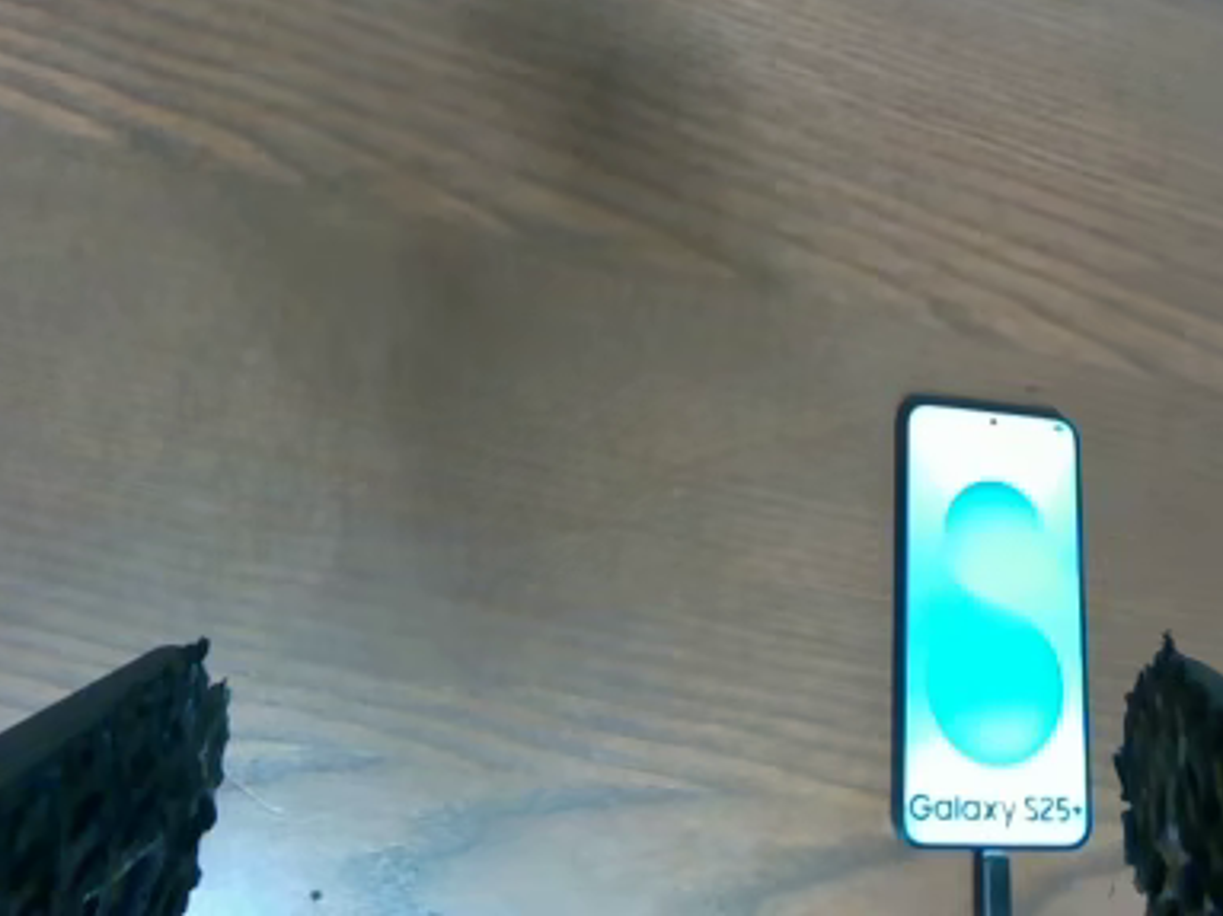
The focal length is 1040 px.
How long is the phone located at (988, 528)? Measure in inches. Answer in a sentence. The length of the phone located at (988, 528) is about 6.2 inches.
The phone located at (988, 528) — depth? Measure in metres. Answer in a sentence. The phone located at (988, 528) sits 0.390 metres from the camera.
